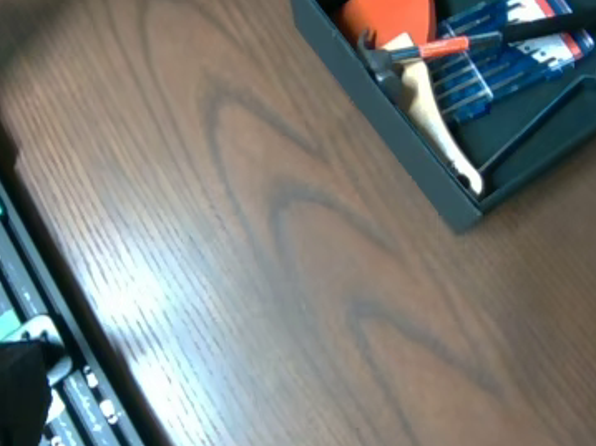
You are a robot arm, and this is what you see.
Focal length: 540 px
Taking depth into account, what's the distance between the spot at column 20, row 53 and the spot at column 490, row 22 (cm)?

Estimated: 37.5 cm.

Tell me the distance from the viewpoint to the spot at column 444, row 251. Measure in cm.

Approximately 37.9 cm.

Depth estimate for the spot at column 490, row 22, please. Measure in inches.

It's about 15.4 in away.

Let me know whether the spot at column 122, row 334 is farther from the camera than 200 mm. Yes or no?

yes

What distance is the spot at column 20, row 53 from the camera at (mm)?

Close to 435 mm.

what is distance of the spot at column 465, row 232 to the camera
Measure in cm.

38.0 cm, roughly.

